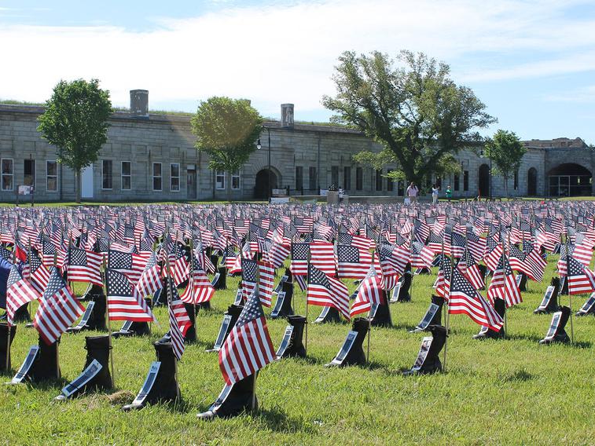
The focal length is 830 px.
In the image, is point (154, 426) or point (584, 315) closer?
point (154, 426)

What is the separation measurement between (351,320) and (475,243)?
440 cm

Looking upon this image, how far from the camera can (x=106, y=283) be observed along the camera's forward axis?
289 inches

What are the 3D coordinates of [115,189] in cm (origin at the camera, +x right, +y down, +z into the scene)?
(-1238, -228, 5640)

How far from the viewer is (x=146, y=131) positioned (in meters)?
57.9

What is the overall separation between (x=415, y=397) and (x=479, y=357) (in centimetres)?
183

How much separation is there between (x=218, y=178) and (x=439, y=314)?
52781 millimetres

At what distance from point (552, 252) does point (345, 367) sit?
1240cm

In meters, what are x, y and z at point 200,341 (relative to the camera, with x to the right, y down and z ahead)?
(-1.14, 1.38, 9.65)

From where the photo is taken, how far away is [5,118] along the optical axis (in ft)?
170

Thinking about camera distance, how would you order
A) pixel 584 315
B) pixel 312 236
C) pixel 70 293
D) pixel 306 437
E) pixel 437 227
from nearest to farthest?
1. pixel 306 437
2. pixel 70 293
3. pixel 584 315
4. pixel 312 236
5. pixel 437 227

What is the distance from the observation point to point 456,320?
1120cm

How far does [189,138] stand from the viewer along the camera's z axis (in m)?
60.4

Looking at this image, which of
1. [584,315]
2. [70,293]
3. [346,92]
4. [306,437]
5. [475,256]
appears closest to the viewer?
[306,437]

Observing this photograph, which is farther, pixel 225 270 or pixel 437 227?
pixel 437 227

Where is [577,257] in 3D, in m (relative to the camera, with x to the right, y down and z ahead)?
(4.13, 0.52, 12.24)

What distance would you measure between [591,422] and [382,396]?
5.68ft

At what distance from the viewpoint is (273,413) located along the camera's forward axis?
6706mm

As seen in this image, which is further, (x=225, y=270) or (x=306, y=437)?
(x=225, y=270)

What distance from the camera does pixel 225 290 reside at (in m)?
14.1

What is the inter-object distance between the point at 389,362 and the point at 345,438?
2.51 m

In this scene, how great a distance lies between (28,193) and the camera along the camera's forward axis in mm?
46921

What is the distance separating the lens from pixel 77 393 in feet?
23.4
